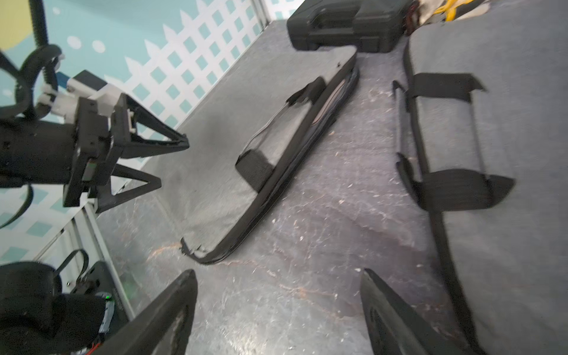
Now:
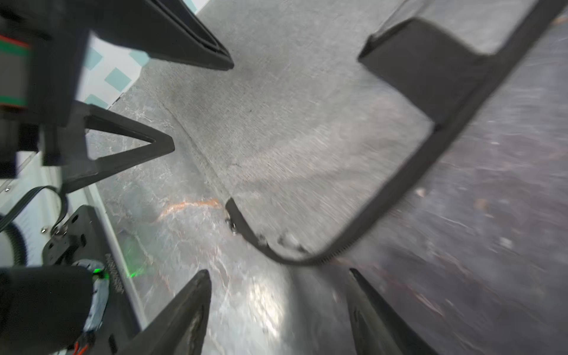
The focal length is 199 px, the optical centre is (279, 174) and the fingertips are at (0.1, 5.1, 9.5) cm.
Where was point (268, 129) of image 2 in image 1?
[201, 200]
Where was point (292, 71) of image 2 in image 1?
[215, 168]
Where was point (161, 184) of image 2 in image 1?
[149, 239]
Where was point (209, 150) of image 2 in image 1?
[174, 214]
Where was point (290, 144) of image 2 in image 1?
[207, 206]
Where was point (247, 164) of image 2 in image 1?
[190, 218]
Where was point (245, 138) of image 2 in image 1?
[191, 205]
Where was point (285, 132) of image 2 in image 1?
[206, 201]
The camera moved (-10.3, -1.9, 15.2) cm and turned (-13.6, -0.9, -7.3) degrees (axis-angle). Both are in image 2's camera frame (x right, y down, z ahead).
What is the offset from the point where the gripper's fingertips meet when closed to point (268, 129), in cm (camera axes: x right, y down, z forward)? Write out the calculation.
Match in image 1: (201, 200)
Lens distortion: small
Corrected for the turn = (201, 200) rotated by (13.6, 0.9, 7.3) degrees = (205, 143)
Parallax in x = 205 − 268 = -63 px
Pixels from centre = 205 − 279 = -74 px
Depth = (focal length × move right − pixels from centre × move ahead) / parallax = (199 × (-10.3) − (-74) × 15.2) / (-63) = (-2049.7 − (-1124.8)) / (-63) = -924.9 / (-63) = 14.7 cm
Right of the camera ≈ -0.9 cm
Down from the camera ≈ -3.2 cm
Offset = (right, down, depth) − fingertips = (-0.9, -3.2, 14.7) − (0.1, 5.1, 9.5) = (-1.0, -8.3, 5.2) cm
Between the fingers? no
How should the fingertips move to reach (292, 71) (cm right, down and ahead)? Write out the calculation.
Match in image 1: (215, 168)
Lens distortion: small
Corrected for the turn = (215, 168) rotated by (13.6, 0.9, 7.3) degrees = (220, 111)
Parallax in x = 220 − 292 = -72 px
Pixels from centre = 220 − 279 = -59 px
Depth = (focal length × move right − pixels from centre × move ahead) / parallax = (199 × (-10.3) − (-59) × 15.2) / (-72) = (-2049.7 − (-896.8)) / (-72) = -1152.9 / (-72) = 16.0 cm
Right of the camera ≈ 1.0 cm
Down from the camera ≈ -7.7 cm
Offset = (right, down, depth) − fingertips = (1.0, -7.7, 16.0) − (0.1, 5.1, 9.5) = (0.9, -12.8, 6.5) cm
Between the fingers? no
